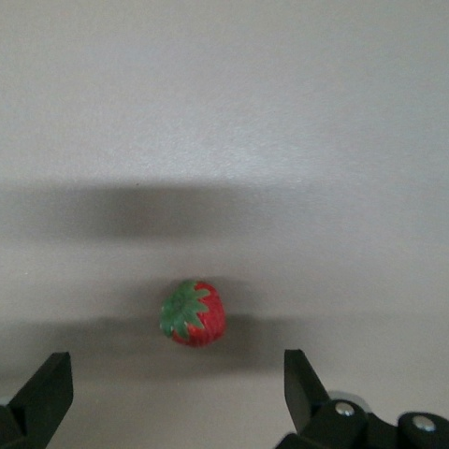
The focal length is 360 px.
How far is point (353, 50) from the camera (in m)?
0.179
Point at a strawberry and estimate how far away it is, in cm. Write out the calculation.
Location: (193, 315)
Endpoints: (192, 281), (192, 345)
Size in pixels = 345 - 281 = 64 px
Actual size ≈ 3.2 cm
Distance from the camera = focal length * actual size / size in pixels = 360 * 3.2 / 64 = 18.0 cm
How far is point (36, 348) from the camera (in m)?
0.194
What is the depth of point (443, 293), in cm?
19.4
